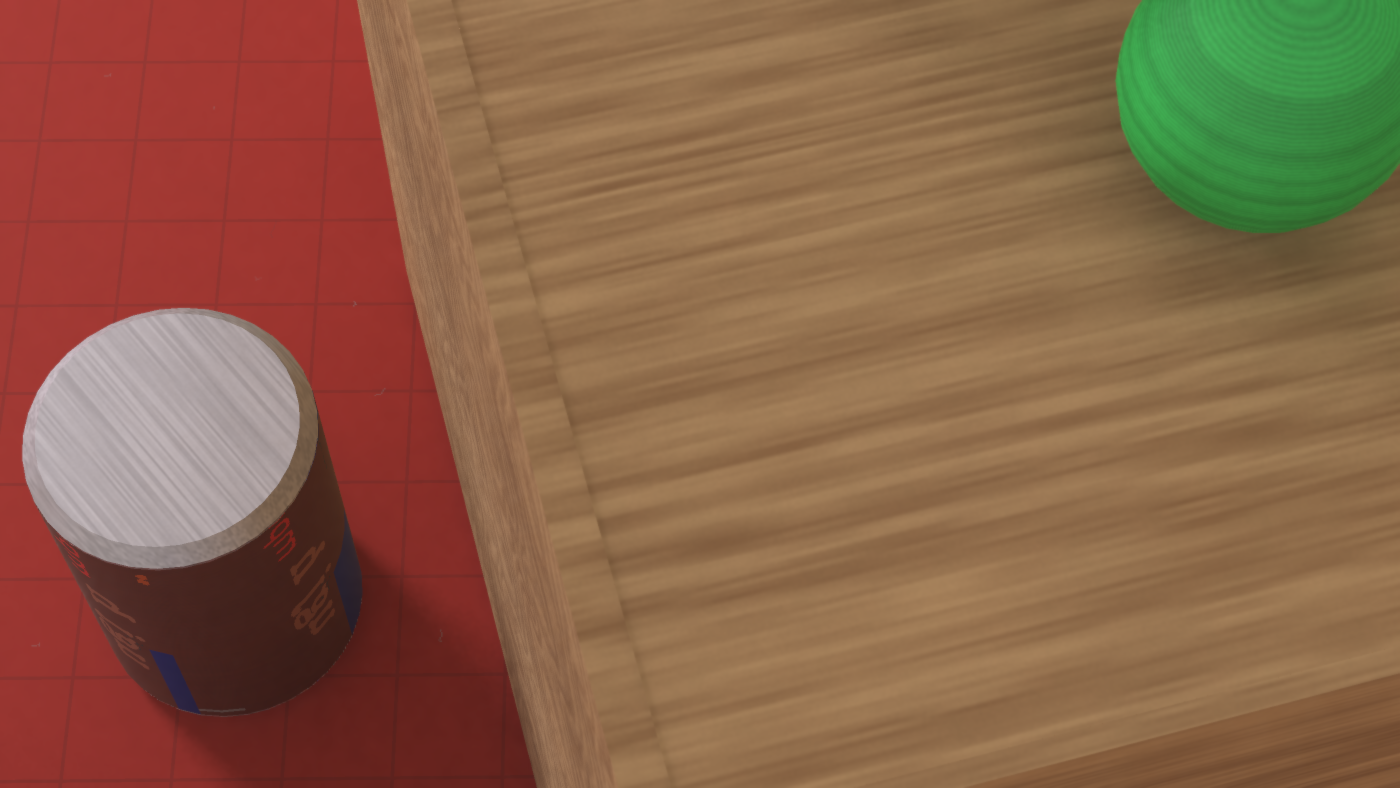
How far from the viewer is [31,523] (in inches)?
27.98

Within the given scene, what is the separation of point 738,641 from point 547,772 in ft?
0.77

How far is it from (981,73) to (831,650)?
0.11 metres

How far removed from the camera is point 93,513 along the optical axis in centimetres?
59.1

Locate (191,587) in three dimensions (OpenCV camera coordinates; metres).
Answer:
(-0.127, 0.048, 0.600)

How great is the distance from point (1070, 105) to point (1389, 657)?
10.5 centimetres

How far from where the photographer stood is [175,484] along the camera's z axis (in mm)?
595

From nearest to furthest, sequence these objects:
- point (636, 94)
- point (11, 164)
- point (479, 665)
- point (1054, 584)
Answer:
point (1054, 584)
point (636, 94)
point (479, 665)
point (11, 164)

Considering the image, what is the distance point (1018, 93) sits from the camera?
39.7 cm

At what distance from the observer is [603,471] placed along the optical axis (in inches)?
14.31

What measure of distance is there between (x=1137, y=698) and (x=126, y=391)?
33.6 cm

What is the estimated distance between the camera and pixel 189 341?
2.016 ft

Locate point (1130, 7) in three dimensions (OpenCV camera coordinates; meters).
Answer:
(0.073, -0.065, 0.406)

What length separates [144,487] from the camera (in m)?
0.59

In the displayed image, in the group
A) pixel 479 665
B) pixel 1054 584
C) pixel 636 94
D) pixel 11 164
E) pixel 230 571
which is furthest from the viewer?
pixel 11 164

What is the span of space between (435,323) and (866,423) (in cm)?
26.4

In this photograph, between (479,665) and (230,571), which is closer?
(230,571)

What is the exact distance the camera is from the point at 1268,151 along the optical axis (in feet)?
1.15

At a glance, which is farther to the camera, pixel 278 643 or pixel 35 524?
pixel 35 524

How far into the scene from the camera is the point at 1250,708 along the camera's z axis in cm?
34.7

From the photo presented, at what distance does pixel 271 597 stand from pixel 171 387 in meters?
0.06

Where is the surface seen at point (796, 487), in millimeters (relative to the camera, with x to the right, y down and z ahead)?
(15, 14, 363)

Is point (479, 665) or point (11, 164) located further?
point (11, 164)
